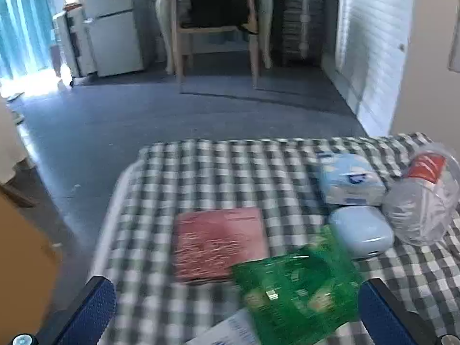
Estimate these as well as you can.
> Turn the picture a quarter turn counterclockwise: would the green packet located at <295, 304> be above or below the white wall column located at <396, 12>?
Below.
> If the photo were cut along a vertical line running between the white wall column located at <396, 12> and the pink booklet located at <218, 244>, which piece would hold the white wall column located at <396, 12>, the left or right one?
Right.
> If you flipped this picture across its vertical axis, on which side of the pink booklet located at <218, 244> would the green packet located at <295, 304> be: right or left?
Left.
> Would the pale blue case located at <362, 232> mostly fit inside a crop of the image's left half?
No.
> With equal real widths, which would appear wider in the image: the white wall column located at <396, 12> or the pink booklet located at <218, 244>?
The pink booklet.
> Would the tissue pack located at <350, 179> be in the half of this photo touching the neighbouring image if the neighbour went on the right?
Yes.
